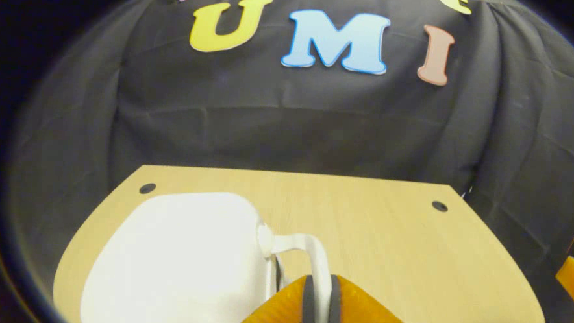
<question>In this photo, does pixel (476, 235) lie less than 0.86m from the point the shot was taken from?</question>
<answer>Yes.</answer>
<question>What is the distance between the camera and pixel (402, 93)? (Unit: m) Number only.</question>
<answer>0.736</answer>
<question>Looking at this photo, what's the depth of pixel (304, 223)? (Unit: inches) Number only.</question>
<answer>17.9</answer>
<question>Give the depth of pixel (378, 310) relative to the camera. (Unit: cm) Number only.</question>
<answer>7.4</answer>
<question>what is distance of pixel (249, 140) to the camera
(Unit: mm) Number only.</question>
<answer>902</answer>
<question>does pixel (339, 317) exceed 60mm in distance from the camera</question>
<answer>Yes.</answer>
